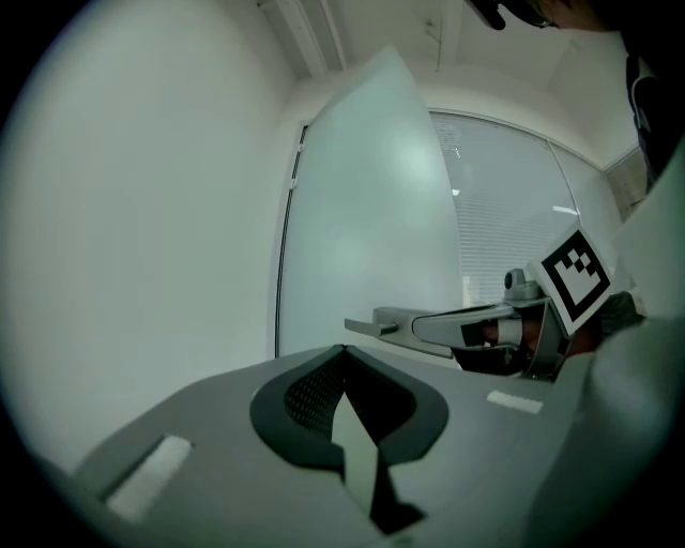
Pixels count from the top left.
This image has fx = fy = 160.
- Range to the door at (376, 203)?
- About 79.9 cm.
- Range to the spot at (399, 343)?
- About 26.8 cm.
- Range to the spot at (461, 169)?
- About 68.6 cm.
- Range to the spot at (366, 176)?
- About 82.6 cm.
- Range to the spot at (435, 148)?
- About 72.5 cm.
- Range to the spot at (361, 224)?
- About 80.7 cm.
